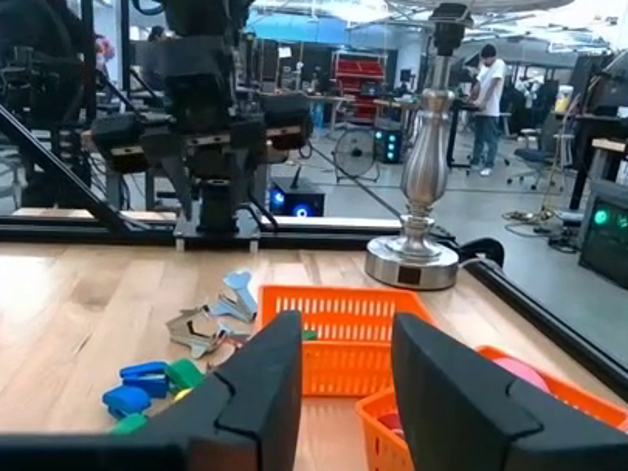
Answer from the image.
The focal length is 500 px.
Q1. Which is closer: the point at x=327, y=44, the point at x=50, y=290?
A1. Of the point at x=327, y=44 and the point at x=50, y=290, the camera is closer to the point at x=50, y=290.

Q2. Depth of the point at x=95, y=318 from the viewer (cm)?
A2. From the lens, the point at x=95, y=318 is about 51 centimeters away.

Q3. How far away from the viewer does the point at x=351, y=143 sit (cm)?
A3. Along the camera's viewing axis, the point at x=351, y=143 is 456 centimeters out.

